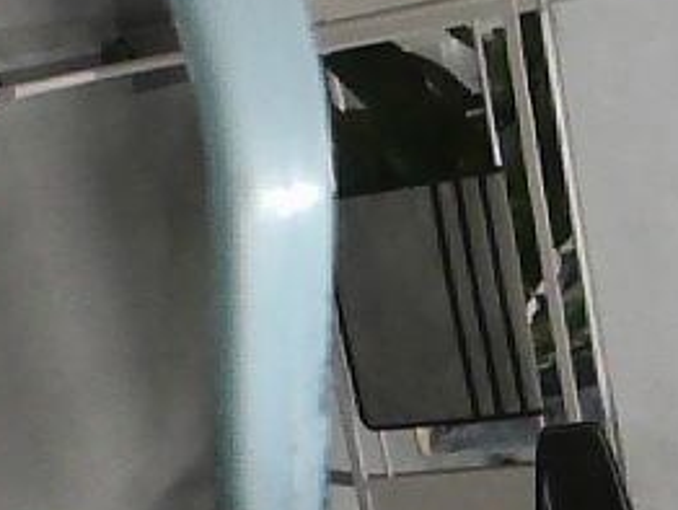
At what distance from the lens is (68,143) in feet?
6.687

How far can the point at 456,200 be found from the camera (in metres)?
1.914

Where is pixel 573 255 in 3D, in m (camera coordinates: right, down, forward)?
(0.340, 0.001, 1.892)

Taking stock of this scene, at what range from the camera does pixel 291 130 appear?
0.293ft

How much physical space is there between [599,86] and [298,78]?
1.797 meters

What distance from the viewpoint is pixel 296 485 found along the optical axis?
0.094m

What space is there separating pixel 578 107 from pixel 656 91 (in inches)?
4.16

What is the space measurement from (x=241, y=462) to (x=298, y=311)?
0.47 inches

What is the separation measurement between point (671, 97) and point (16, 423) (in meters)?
1.019

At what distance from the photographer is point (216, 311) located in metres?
0.089

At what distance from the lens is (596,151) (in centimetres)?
185.5

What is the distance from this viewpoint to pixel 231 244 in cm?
8.8

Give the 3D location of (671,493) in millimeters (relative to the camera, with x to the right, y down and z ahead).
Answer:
(498, 360, 1947)

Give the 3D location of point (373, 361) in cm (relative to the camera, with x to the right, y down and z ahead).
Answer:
(5.4, 16.7, 200.4)

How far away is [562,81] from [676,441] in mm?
560

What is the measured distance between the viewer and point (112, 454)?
202.9cm

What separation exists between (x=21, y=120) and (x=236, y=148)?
74.55 inches

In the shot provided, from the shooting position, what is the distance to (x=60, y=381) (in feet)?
6.255
